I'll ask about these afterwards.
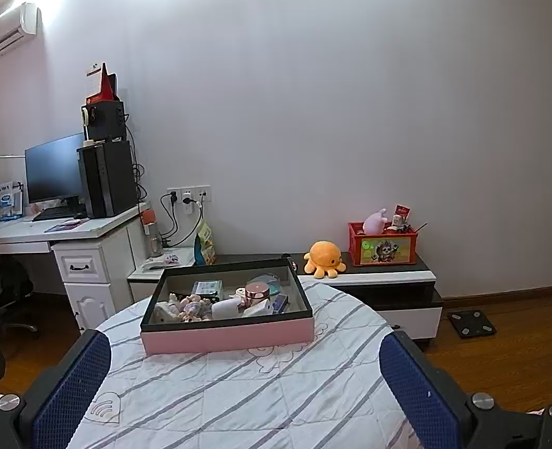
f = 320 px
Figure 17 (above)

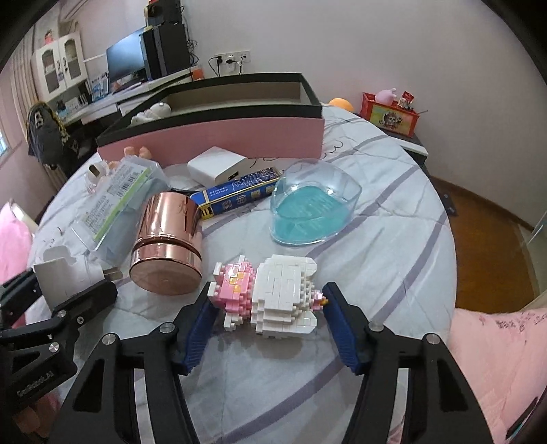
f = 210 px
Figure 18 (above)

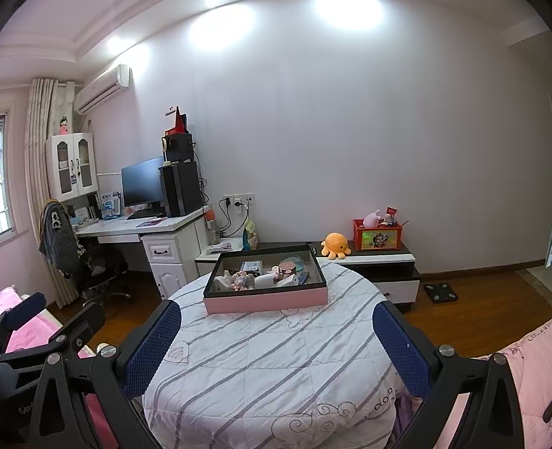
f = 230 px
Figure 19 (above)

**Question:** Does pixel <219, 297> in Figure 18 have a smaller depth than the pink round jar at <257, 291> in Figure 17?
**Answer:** yes

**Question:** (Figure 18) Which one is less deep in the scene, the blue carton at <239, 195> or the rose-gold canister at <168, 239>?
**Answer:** the rose-gold canister

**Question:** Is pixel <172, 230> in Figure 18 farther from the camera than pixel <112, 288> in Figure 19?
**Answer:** no

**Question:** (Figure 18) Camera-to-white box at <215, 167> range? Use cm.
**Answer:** approximately 17 centimeters

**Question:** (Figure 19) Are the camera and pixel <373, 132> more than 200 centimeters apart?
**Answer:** no

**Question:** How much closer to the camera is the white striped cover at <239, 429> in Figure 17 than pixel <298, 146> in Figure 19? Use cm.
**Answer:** 125 centimeters

